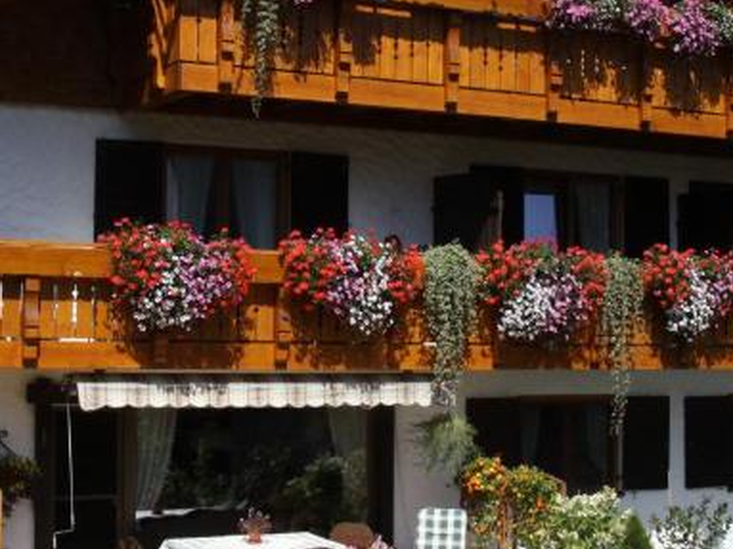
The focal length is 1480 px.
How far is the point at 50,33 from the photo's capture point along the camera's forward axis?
15.9m

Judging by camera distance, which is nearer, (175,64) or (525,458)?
(175,64)

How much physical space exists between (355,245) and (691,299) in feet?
15.0

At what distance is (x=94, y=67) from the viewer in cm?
1609

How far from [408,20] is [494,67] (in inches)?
46.2

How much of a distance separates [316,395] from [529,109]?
4019mm

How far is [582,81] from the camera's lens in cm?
1693

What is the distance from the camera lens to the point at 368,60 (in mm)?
15679

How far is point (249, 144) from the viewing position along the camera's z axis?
16.9 metres

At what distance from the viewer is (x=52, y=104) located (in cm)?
1590

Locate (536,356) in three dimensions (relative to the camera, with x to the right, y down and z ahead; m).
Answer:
(1.95, 0.94, 16.96)

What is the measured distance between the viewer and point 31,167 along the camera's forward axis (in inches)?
622

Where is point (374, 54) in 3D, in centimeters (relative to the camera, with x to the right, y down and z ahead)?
(8, -233, 1571)

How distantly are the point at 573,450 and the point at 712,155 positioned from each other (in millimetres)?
4620

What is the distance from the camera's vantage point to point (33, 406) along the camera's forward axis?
15.7 m

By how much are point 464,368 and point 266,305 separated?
7.99 ft

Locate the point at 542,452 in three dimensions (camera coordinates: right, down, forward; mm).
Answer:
(2228, 2250, 18744)

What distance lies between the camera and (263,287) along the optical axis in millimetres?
15340

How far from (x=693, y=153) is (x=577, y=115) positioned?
3.84 m

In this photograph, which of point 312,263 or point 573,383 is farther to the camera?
point 573,383

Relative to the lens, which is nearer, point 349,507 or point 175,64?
point 175,64
